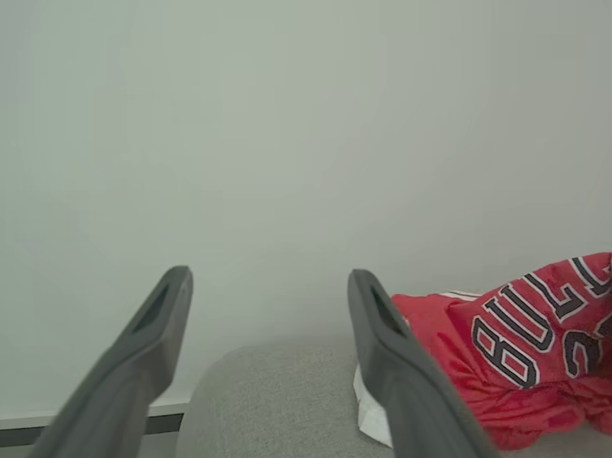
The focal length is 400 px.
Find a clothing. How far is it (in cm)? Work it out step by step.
Location: (551, 352)
Edges: (535, 270), (568, 429)
Apparent size = sqrt((568 - 535)^2 + (429 - 270)^2) = 162 px
Actual size: about 12.3 cm
Depth = focal length * actual size / apparent size = 400 * 12.3 / 162 = 30.4 cm
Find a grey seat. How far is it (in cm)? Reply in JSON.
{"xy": [282, 434], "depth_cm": 33.9}
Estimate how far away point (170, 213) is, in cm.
63.4
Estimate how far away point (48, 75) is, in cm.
53.4
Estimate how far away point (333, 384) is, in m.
0.388
